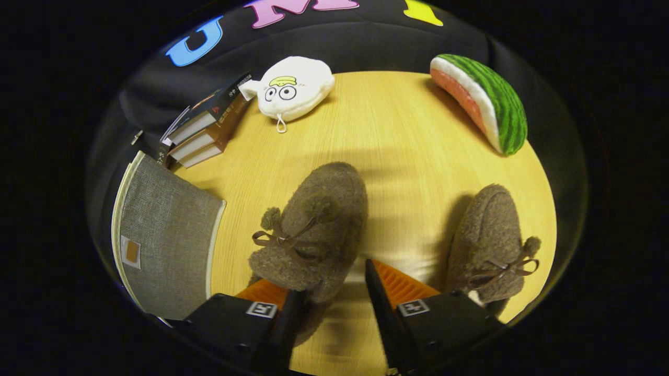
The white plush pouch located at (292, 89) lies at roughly 0.236 m from the camera.
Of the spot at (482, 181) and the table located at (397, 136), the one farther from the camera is the table located at (397, 136).
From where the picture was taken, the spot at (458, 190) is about 0.178 m away.
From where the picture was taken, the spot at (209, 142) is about 0.267 m away.
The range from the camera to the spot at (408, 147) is 0.228 m.
